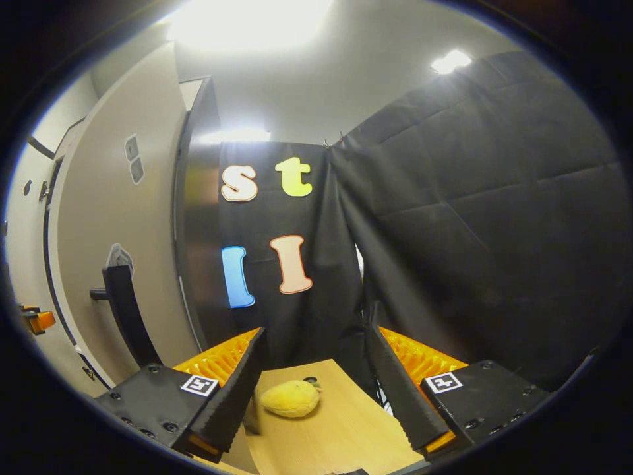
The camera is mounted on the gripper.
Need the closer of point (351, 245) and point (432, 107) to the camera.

point (432, 107)

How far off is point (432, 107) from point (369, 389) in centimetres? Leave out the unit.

156.3

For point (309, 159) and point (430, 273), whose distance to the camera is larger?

point (309, 159)

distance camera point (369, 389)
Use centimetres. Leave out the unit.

86.8

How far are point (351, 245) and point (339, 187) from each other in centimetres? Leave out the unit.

37.7

